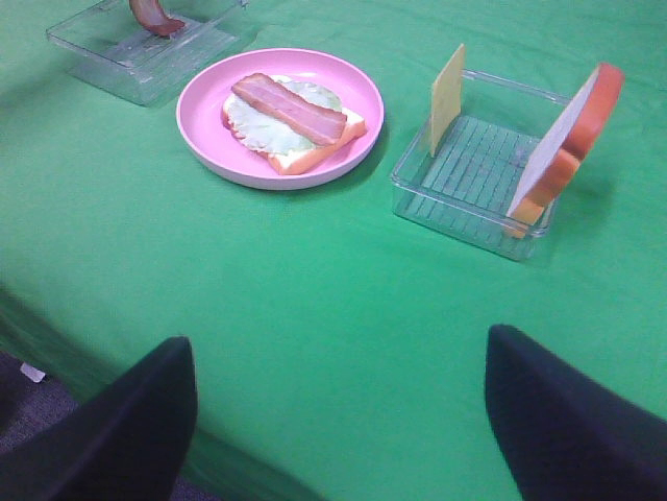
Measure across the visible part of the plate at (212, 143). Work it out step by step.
True span ≈ 20.1 cm
Opposite edges: (177, 118), (383, 118)
Span in the image = 383 − 177 = 206 px
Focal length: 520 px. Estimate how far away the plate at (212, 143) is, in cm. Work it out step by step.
Distance from the camera = focal length × true span ÷ span in the image = 520 × 20.1 ÷ 206 = 50.7 cm
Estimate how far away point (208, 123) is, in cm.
53.3
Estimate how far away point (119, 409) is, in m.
0.085
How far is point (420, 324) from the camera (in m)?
0.397
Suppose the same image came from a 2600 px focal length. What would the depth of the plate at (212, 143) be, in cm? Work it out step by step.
Distance from the camera = focal length × true span ÷ span in the image = 2600 × 20.1 ÷ 206 = 253.7 cm
